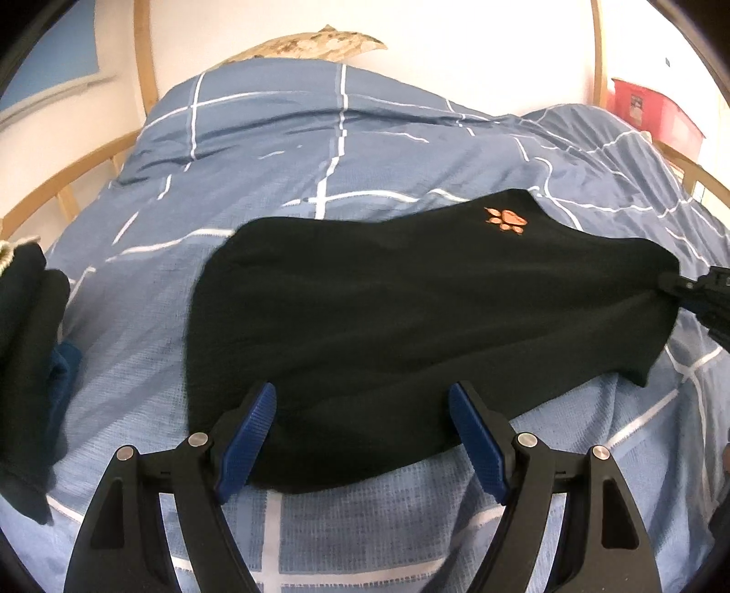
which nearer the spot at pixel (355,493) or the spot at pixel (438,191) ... spot at pixel (355,493)
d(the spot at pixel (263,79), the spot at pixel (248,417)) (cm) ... 66
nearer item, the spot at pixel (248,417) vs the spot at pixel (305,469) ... spot at pixel (248,417)
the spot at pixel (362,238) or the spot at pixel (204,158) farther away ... spot at pixel (204,158)
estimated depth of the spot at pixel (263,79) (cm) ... 43
